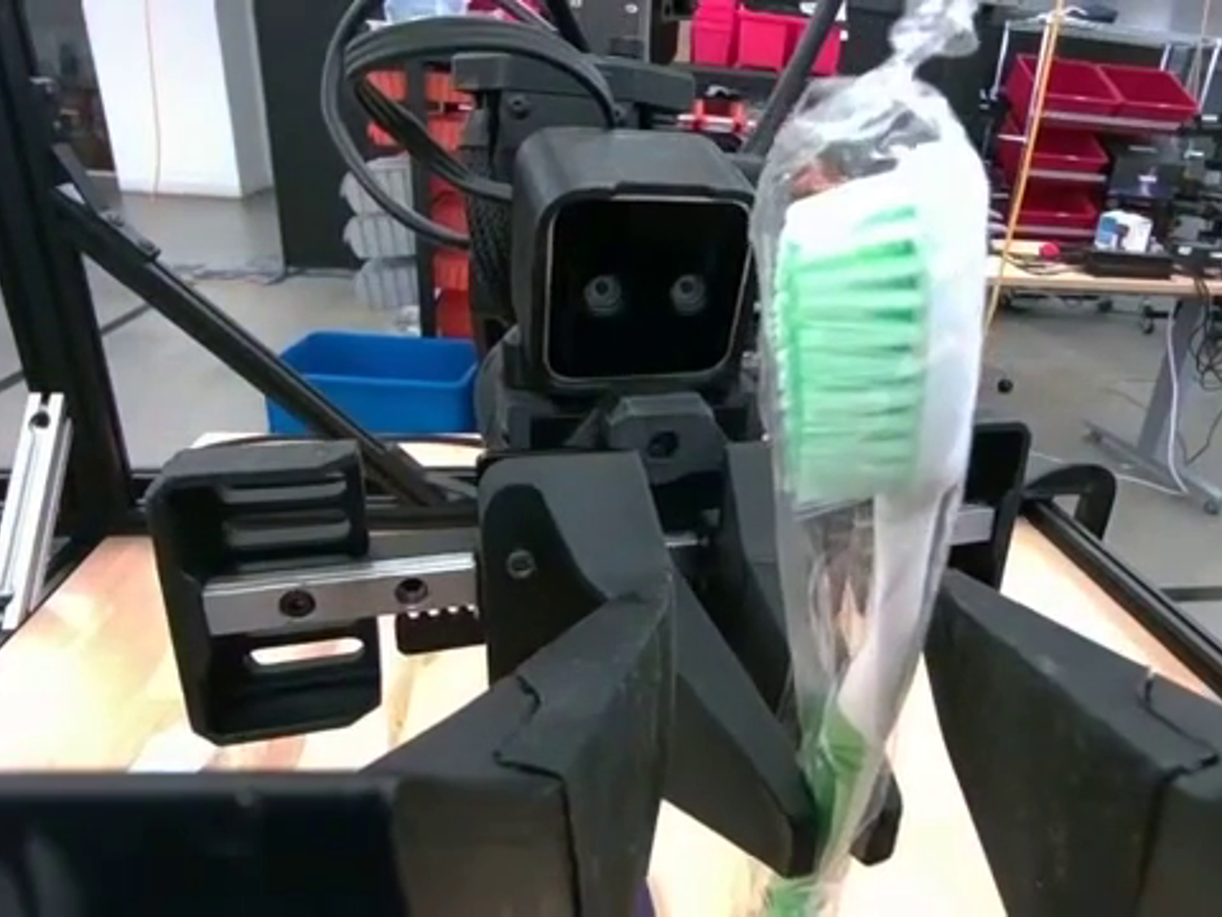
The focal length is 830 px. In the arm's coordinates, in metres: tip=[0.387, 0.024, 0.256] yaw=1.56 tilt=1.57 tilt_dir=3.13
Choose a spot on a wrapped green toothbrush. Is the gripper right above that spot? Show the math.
Wrapped green toothbrush: pixel (854, 383)
Going straight down, the gripper lands at: (782, 747)
Offset right in the picture ≈ 0.001 m
Offset up in the picture ≈ -0.016 m (as if seen from straight overhead; perspective puts the point's pixel above the landing spot)
Picture right, in the arm's axes = (cos(yaw), sin(yaw)) = (cos(1.56), sin(1.56)) = (0.011, 1.000)
Picture up, in the arm's axes = (-sin(yaw), cos(yaw)) = (-1.000, 0.011)
Move = offset right × picture right + offset up × picture up = 0.001 × (0.011, 1.000) + (-0.016) × (-1.000, 0.011) = (0.016, 0.001) m
New position = tip + move = (0.387, 0.024) + (0.016, 0.001) = (0.403, 0.025) m
Distance to move = √(0.016² + 0.001²) = 0.016 m
Lined up (within 0.02 m)? 0.016 < 0.02, so yes
